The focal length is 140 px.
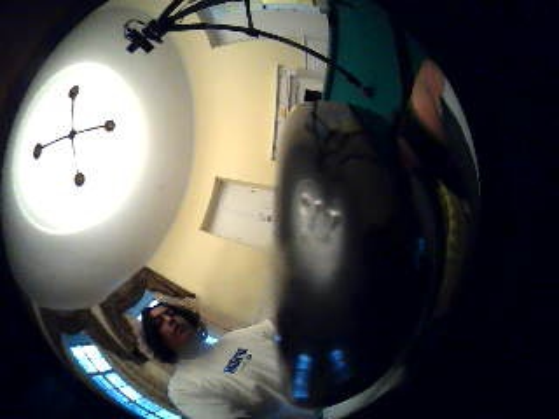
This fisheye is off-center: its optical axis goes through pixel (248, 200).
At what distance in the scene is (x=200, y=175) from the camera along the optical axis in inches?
151.81

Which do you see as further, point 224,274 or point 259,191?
point 259,191

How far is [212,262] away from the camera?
9.195ft

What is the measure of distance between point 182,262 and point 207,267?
2.098 ft

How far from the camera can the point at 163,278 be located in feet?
7.706

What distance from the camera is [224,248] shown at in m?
2.982

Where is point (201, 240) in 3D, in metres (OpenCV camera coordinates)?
(-1.130, 0.978, 3.143)

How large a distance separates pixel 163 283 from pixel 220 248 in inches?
59.04

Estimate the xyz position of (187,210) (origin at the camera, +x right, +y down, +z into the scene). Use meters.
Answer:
(-1.702, 0.285, 3.635)

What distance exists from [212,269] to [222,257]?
36.1cm

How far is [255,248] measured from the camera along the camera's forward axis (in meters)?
2.923

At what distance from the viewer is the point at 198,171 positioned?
3915mm

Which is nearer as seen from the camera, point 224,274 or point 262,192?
point 224,274

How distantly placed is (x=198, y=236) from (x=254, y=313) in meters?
2.162

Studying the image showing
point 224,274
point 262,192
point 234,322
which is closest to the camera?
point 234,322

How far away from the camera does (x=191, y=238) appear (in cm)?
319.5

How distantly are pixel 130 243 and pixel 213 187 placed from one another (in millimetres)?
2603

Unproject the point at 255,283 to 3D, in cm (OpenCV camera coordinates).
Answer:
(16.3, 170.4, 247.5)

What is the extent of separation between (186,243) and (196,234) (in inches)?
13.78

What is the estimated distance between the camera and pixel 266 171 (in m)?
3.417

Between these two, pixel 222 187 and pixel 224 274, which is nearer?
pixel 224 274

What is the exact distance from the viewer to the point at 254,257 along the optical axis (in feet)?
9.247

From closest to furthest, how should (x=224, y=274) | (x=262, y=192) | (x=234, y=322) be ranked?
(x=234, y=322), (x=224, y=274), (x=262, y=192)
